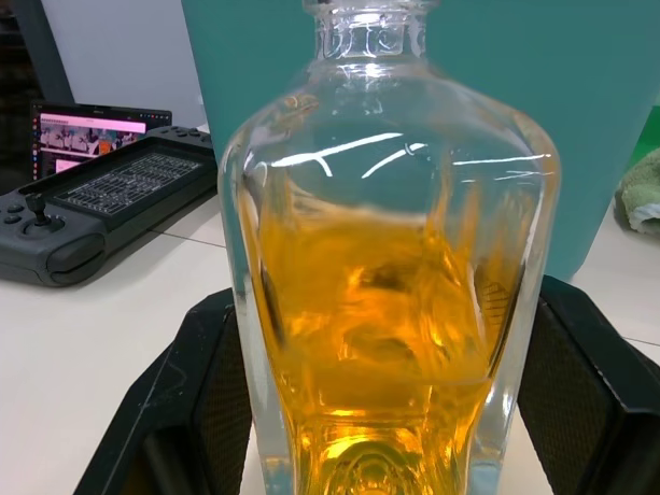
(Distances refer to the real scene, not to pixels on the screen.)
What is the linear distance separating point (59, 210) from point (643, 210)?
0.381 m

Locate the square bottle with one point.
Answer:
[391, 269]

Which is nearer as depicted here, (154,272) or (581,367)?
(581,367)

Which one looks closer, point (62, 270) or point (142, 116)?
point (62, 270)

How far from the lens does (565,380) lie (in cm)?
6.6

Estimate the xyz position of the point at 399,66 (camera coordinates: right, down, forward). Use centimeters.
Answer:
(1.2, -3.2, 7.5)

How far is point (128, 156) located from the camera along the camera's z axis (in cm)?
35.3

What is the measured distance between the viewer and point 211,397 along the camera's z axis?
0.062 m

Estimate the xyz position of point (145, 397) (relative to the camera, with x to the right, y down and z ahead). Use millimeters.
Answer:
(-27, 22, 61)

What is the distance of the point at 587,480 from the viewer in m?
0.061

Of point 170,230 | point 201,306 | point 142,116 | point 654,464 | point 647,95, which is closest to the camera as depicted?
point 654,464

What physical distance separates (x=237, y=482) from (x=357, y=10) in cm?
8.3

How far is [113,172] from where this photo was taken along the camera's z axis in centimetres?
32.9

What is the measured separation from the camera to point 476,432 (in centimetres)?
7.7

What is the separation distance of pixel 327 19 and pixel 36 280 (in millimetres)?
242

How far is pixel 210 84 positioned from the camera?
0.238 metres

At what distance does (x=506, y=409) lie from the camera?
77mm
